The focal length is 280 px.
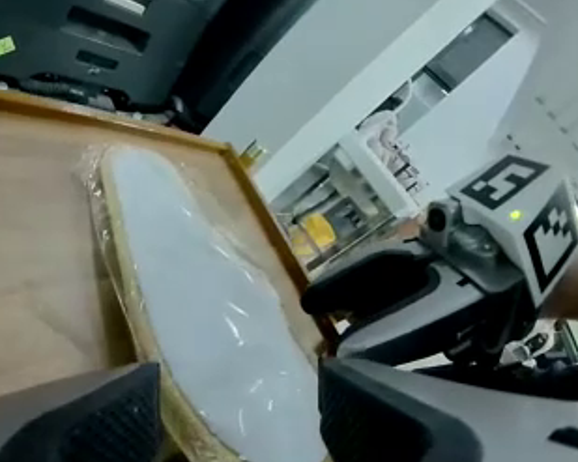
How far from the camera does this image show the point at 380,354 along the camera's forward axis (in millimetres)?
147

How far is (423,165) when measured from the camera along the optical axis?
5097mm

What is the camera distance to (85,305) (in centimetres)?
13.8

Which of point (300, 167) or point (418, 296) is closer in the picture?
point (418, 296)

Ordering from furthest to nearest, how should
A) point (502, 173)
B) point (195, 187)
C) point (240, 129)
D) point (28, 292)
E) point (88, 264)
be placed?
point (240, 129) > point (195, 187) > point (502, 173) > point (88, 264) > point (28, 292)

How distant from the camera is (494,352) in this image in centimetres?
17.0

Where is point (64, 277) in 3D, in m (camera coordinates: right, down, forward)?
(-0.134, 0.029, 0.136)

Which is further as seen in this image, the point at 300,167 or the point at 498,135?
the point at 498,135

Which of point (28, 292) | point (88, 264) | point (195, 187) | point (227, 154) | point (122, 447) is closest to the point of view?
point (122, 447)

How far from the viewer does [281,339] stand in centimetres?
19.0

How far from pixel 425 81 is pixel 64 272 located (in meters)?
6.758

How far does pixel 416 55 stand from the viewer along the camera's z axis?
63.2cm

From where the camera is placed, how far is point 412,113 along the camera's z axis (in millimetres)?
5345

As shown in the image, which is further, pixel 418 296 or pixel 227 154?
pixel 227 154

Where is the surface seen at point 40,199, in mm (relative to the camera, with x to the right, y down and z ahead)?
(-165, -22, 144)

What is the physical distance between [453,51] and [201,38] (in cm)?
651.3

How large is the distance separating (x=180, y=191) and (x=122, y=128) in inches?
3.77

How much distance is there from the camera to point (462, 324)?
156 mm

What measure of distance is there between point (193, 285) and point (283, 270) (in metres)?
0.162

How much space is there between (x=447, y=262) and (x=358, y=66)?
55.8 cm

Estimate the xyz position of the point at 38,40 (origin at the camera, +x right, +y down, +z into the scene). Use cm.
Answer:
(-49.6, -40.2, 37.1)

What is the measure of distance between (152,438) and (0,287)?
11.9cm

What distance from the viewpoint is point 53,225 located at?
14.5 centimetres
